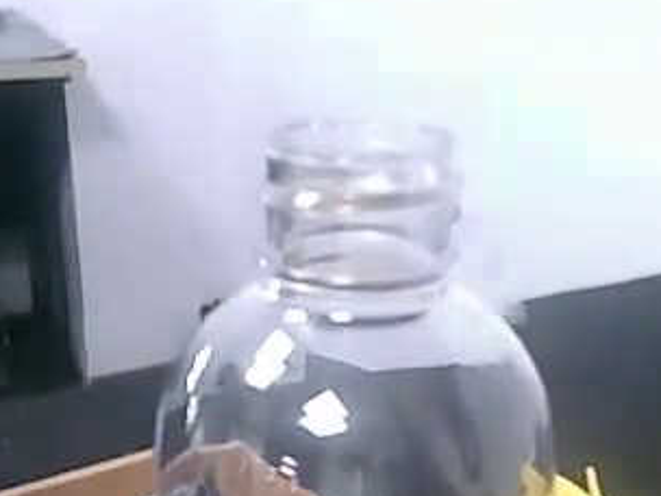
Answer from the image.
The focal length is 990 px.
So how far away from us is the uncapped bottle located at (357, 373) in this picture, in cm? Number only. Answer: 9.6
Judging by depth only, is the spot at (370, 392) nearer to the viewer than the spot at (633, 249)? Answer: yep
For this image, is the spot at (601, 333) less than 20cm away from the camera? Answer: nope
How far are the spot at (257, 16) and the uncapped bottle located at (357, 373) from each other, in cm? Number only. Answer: 146.4
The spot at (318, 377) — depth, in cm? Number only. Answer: 9.6
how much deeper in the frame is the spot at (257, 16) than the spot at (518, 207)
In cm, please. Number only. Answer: 42.8
